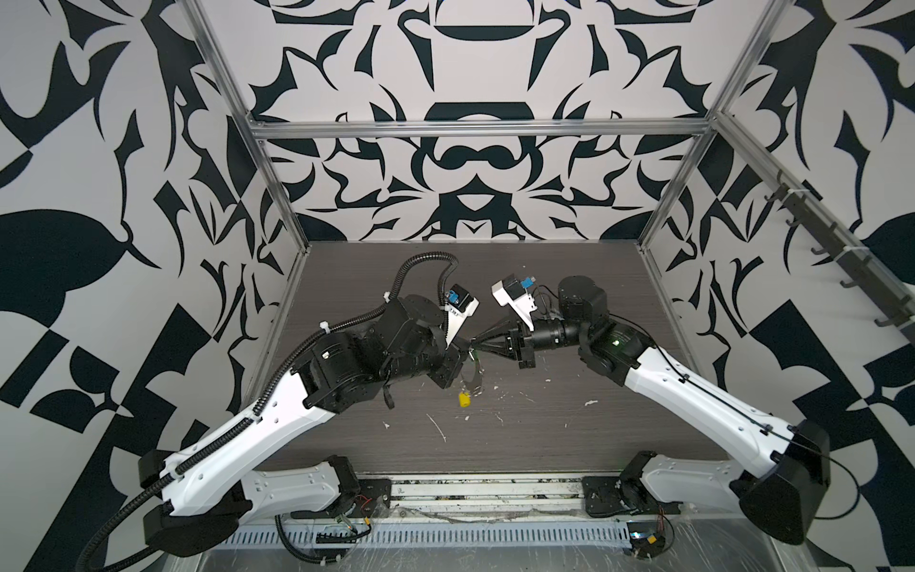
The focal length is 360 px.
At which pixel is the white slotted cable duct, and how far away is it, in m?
(604, 530), 0.718 m
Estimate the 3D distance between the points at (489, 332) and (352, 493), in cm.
38.6
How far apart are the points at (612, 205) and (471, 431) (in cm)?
82.1
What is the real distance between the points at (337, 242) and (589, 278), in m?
0.95
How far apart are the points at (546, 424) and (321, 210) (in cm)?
92.1
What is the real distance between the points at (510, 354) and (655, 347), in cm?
21.8
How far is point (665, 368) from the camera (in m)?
0.50
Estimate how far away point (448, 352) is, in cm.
53.3
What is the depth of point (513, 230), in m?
1.24
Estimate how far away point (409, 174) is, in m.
1.08
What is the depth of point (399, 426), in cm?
84.8
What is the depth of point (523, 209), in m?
1.18
